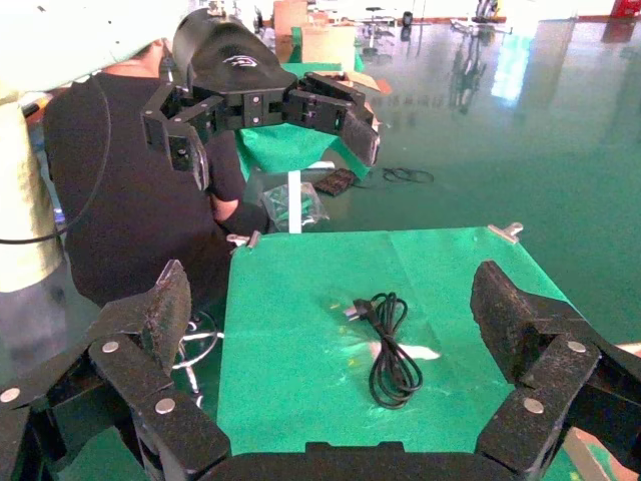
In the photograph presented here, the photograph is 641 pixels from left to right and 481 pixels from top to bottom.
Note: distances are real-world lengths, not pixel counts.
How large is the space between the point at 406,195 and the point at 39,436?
2552 mm

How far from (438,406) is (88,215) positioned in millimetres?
805

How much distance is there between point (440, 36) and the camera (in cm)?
517.5

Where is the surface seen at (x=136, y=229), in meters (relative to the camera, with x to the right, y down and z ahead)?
(-0.419, -0.024, 0.975)

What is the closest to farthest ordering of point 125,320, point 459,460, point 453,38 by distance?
point 459,460 < point 125,320 < point 453,38

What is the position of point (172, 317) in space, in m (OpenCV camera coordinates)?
(-0.043, 0.022, 0.126)

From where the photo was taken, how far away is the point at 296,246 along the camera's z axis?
91.1 centimetres

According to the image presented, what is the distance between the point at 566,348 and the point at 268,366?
22.92 inches

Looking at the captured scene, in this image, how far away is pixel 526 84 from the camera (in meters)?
4.19

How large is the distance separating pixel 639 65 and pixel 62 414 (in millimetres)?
5934

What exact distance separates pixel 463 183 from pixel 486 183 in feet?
0.44

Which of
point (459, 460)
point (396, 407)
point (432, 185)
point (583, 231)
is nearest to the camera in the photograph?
point (459, 460)

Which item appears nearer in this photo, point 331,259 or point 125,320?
point 125,320

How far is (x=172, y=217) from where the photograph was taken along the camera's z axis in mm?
997

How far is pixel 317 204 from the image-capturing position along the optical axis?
245.1 cm

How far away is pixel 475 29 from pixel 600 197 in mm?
3643

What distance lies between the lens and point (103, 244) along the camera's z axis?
98.1 cm

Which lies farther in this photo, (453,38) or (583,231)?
(453,38)

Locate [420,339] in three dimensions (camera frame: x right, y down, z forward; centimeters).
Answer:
(15.6, 15.6, 69.4)

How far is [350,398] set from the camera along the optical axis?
1.963 feet

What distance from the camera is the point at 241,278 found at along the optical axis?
2.677ft

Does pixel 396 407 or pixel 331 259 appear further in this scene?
pixel 331 259

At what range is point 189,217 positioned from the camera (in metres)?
1.02
